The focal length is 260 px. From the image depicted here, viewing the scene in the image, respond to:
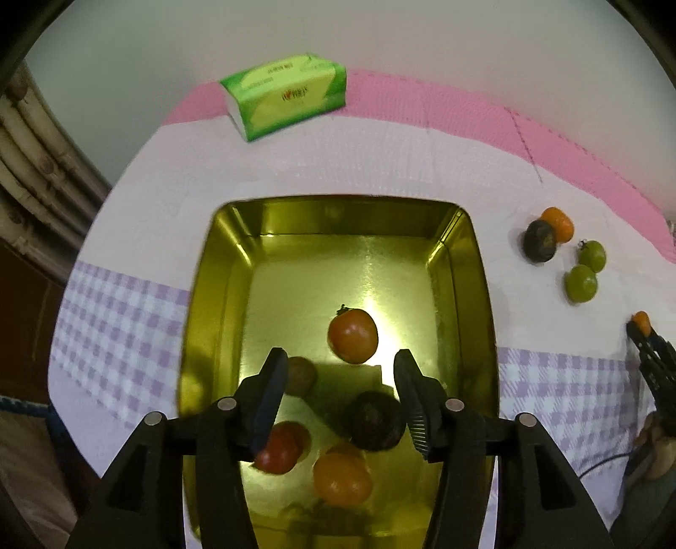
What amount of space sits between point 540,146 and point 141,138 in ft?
2.879

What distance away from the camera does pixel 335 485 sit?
0.376ft

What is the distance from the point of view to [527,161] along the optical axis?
246mm

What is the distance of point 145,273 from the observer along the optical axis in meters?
0.195

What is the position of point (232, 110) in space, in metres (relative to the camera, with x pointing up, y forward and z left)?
(0.217, 0.248, 0.132)

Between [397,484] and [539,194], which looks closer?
[397,484]

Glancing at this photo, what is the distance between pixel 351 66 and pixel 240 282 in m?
0.379

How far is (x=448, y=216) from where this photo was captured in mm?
164

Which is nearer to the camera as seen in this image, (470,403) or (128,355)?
(470,403)

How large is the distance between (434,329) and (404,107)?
0.285 meters

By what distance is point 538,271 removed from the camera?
191mm

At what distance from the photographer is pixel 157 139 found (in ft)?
0.908

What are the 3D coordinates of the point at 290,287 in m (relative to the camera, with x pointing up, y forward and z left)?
(-0.002, 0.186, 0.035)

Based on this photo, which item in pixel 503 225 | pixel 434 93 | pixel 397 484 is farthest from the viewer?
pixel 434 93

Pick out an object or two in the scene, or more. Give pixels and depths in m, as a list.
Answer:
- smooth orange-red tomato [352,335]: 0.147 m
- redder tomato [280,449]: 0.126 m
- gold tin tray [477,304]: 0.144 m
- orange fruit [342,479]: 0.116 m

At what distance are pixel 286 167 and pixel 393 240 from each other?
5.13 inches

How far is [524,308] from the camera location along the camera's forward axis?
0.178 meters

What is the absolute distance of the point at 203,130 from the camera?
0.271m
